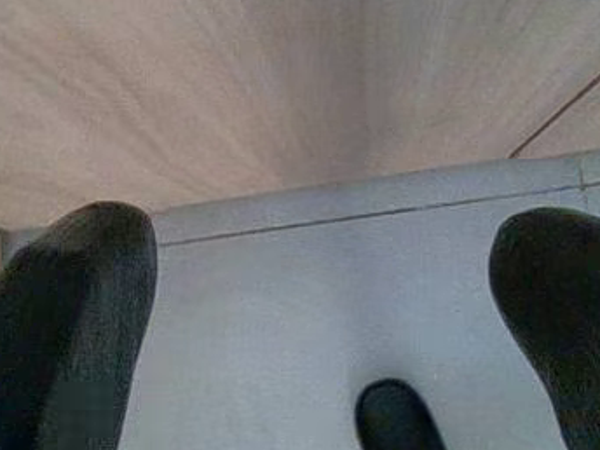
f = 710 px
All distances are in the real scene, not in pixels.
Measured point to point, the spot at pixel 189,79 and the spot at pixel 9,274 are 23.5 cm apart.
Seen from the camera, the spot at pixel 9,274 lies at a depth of 7.1 cm.
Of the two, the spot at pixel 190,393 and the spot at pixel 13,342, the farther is the spot at pixel 190,393.
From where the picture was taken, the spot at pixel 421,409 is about 65.0 cm away.
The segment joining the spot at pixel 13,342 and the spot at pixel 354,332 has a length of 62.2 cm.
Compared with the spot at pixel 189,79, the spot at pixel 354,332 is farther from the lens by 37.9 cm.
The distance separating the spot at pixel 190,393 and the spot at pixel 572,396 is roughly 62.8 cm.
